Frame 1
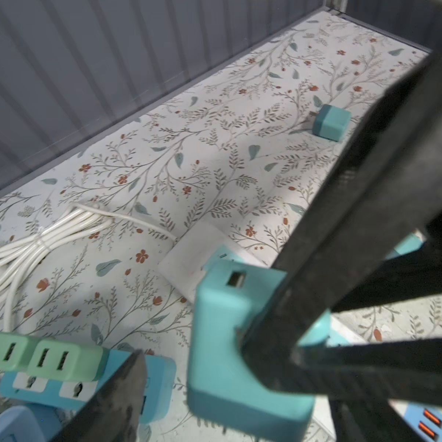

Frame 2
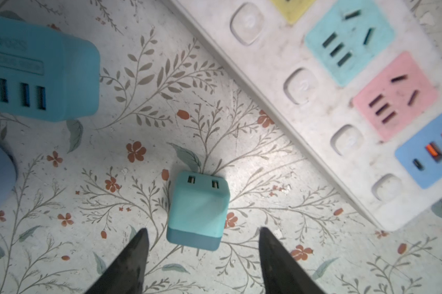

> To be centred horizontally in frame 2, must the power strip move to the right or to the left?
left
